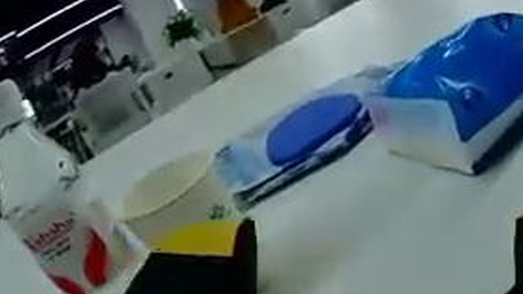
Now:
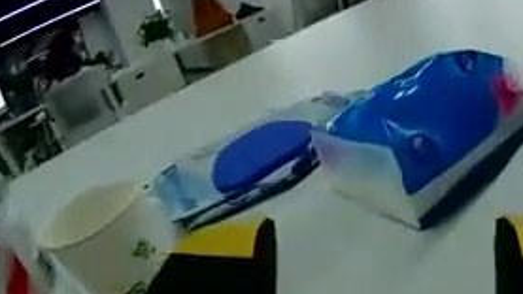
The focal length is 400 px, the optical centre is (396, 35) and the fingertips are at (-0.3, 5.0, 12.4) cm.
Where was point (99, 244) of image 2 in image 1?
[175, 212]
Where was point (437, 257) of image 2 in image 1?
[491, 198]
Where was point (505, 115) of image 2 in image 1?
out of view
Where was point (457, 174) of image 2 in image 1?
[503, 123]
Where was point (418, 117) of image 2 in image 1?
[466, 73]
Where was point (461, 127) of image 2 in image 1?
[504, 80]
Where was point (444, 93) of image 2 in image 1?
[487, 51]
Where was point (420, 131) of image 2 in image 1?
[470, 84]
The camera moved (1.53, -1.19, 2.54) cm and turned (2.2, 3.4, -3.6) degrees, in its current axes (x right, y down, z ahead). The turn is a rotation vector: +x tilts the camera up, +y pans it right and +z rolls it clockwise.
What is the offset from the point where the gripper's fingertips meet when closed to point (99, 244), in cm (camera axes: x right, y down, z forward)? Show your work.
In image 1: (175, 212)
Lens distortion: too large to triangulate
Depth ≈ 13.5 cm
Right of the camera ≈ -14.6 cm
Down from the camera ≈ 10.2 cm
Offset = (right, down, depth) - fingertips = (-14.6, 10.2, 13.5) - (-0.3, 5.0, 12.4) = (-14.3, 5.2, 1.1) cm
Would closing now pinch that exact spot? no
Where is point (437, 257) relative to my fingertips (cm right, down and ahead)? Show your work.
In image 1: (491, 198)
Lens distortion: too large to triangulate
Depth ≈ 18.8 cm
Right of the camera ≈ 2.2 cm
Down from the camera ≈ 11.8 cm
Offset = (right, down, depth) - fingertips = (2.2, 11.8, 18.8) - (-0.3, 5.0, 12.4) = (2.5, 6.8, 6.4) cm
Would closing now pinch that exact spot? no
